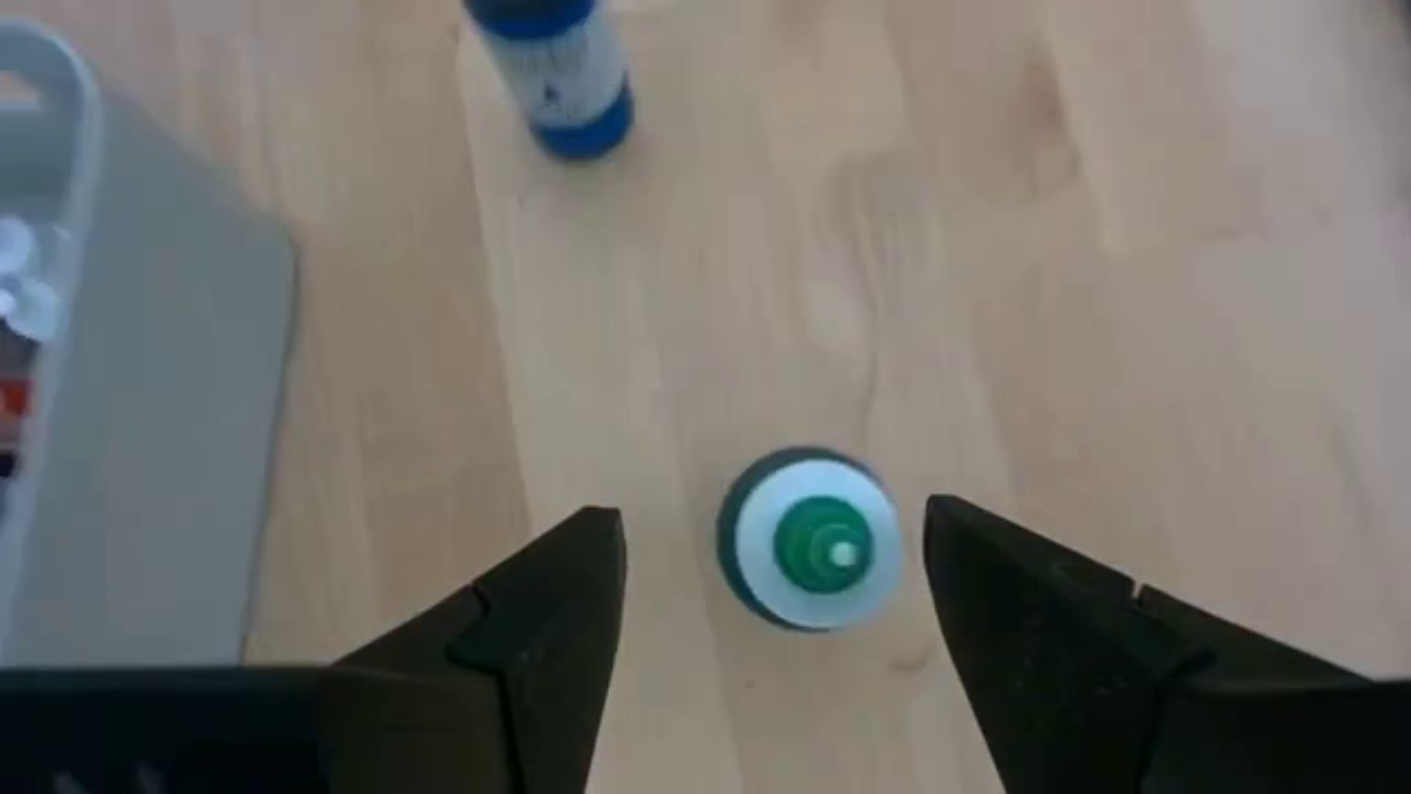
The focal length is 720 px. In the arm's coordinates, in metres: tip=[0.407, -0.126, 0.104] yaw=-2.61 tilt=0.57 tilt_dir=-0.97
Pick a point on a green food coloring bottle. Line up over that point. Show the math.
Green food coloring bottle: at (814, 543)
Where the gripper would land: (778, 521)
Error right in the picture ≈ 0.005 m
Error up in the picture ≈ -0.004 m
Picture right, in the arm's axes = (cos(yaw), sin(yaw)) = (cos(-2.61), sin(-2.61)) = (-0.862, -0.507)
Picture up, in the arm's axes = (-sin(yaw), cos(yaw)) = (0.507, -0.862)
Move = error right × picture right + error up × picture up = 0.005 × (-0.862, -0.507) + (-0.004) × (0.507, -0.862) = (-0.006, 0.001) m
Target = tip + move = (0.407, -0.126) + (-0.006, 0.001) = (0.401, -0.125) m
Length of the move = √((-0.006)² + 0.001²) = 0.006 m
Already lined up (within 0.02 m)? 0.006 < 0.02, so yes
